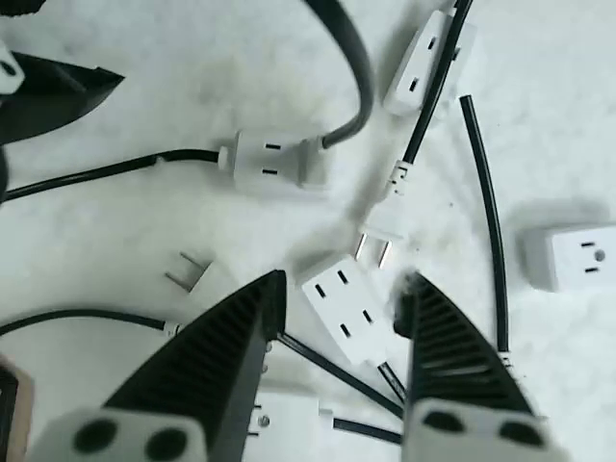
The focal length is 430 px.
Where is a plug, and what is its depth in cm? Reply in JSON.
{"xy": [574, 257], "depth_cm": 19.2}
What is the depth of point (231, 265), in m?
0.208
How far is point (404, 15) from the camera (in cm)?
21.3
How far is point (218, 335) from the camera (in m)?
0.104
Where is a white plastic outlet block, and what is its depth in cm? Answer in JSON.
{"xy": [337, 288], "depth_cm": 19.1}
